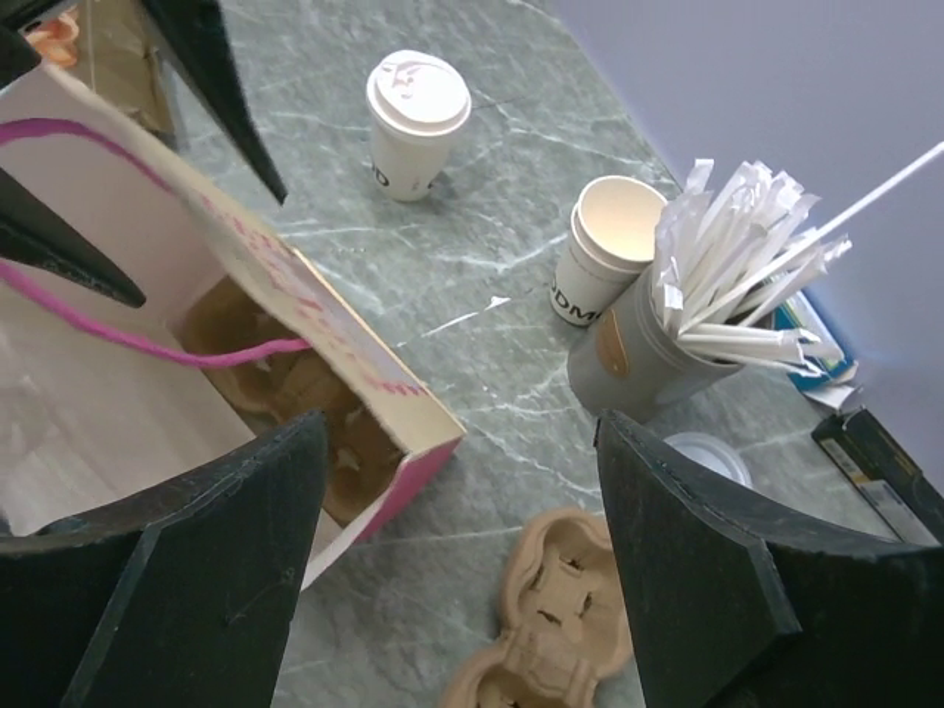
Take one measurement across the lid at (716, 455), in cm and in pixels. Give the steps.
Physical size ≈ 6.8 cm
Endpoints: (677, 435), (748, 472)
Apparent size = sqrt((748 - 677)^2 + (472 - 435)^2) = 80 px
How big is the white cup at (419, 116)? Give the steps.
Physical size ≈ 12.7 cm
Endpoints: (414, 51), (426, 193)
Apparent size = sqrt((426 - 414)^2 + (193 - 51)^2) = 143 px
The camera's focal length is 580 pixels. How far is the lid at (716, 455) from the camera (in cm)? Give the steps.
Depth = focal length * physical size / apparent size = 580 * 6.8 / 80 = 49.3 cm
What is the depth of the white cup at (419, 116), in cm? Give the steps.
Depth = focal length * physical size / apparent size = 580 * 12.7 / 143 = 51.5 cm
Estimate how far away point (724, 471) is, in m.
0.524
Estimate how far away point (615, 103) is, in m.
0.714
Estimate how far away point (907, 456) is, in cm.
55.8
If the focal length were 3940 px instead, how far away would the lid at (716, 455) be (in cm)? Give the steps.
Depth = focal length * physical size / apparent size = 3940 * 6.8 / 80 = 334.9 cm
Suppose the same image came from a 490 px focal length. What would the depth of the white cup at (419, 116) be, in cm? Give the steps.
Depth = focal length * physical size / apparent size = 490 * 12.7 / 143 = 43.5 cm
